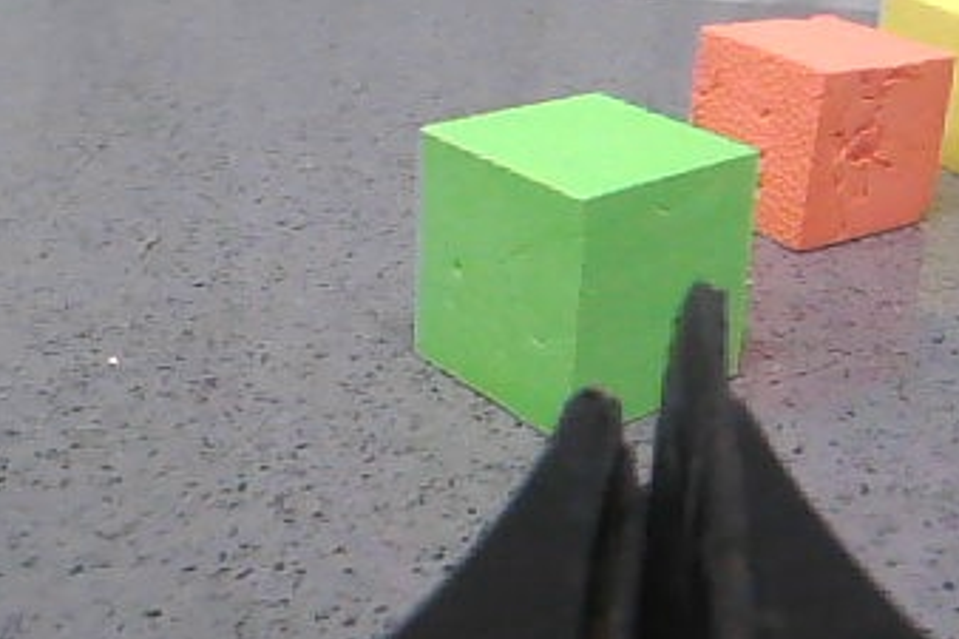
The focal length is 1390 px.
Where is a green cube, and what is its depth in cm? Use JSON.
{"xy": [577, 211], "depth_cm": 30.4}
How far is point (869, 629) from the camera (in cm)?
8.2
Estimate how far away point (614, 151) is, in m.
0.333
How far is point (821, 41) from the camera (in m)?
0.461
